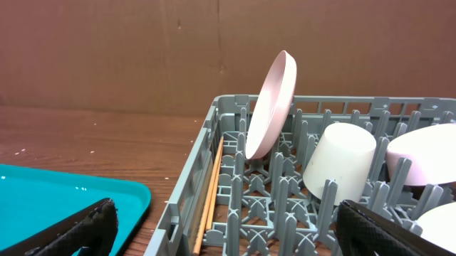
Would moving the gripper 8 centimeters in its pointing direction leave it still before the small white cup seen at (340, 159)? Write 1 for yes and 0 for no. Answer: 1
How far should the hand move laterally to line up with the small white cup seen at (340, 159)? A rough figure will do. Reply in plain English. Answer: Taken left-right from the claw, the small white cup seen at (340, 159) is located 13 centimeters right.
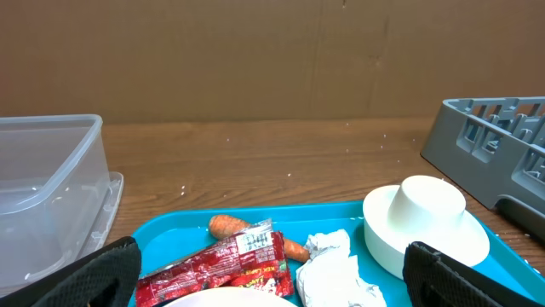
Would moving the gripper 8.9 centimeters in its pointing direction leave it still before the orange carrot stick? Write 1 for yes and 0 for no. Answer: 1
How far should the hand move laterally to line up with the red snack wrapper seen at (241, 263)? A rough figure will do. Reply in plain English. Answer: Taken left-right from the claw, the red snack wrapper seen at (241, 263) is located 3 centimeters left.
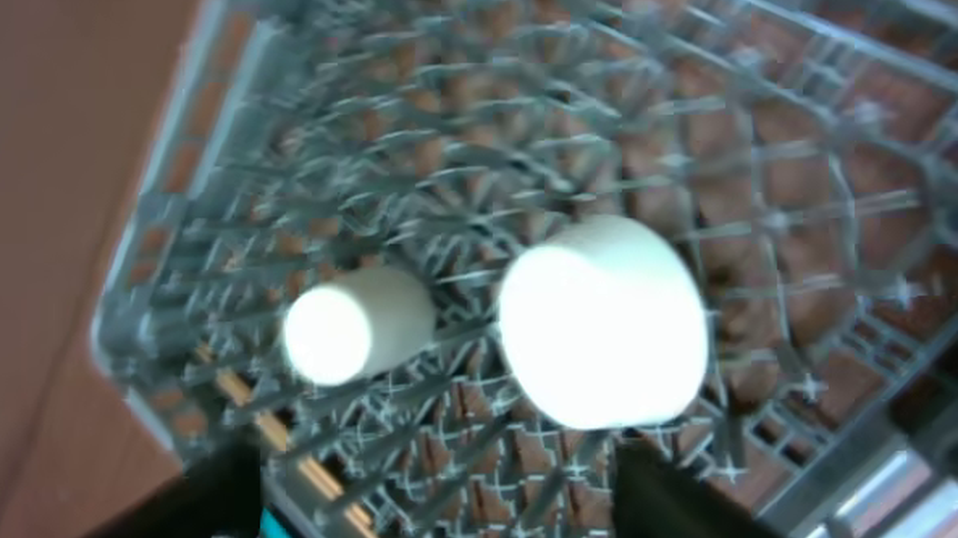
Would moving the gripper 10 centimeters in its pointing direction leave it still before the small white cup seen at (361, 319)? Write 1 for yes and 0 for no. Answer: 1
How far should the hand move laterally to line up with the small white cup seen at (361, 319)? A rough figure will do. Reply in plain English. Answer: Taken left-right from the claw, the small white cup seen at (361, 319) is located 5 centimeters left.
